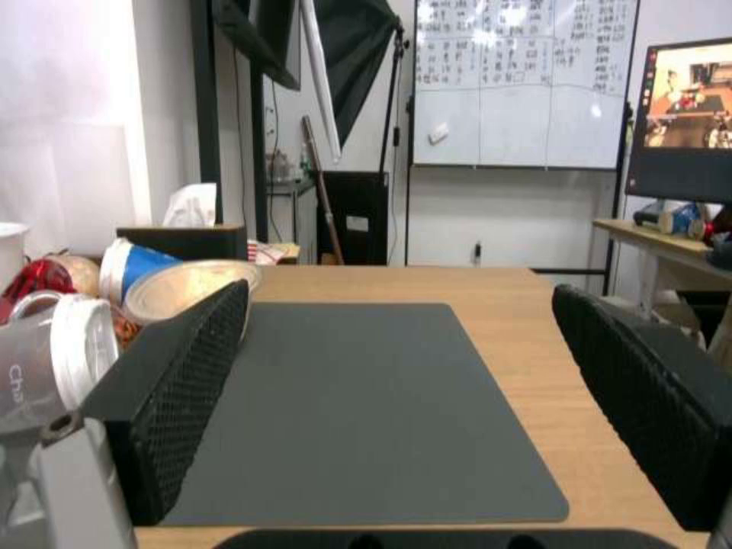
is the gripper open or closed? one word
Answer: Open
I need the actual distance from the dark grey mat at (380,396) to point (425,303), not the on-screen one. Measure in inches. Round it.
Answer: 11 inches
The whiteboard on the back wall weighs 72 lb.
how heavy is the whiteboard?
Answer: 72 lb
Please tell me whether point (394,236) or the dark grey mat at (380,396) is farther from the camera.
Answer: point (394,236)
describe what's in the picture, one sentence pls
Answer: A gripper's view across a wood-topped table with a bare mat, a cluster of tubs and cups on the left, and a whiteboard with writing and a screen in the background.
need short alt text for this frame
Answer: A gripper's two black textured fingers open over a grey mat on a wooden table, with containers piled at the left.
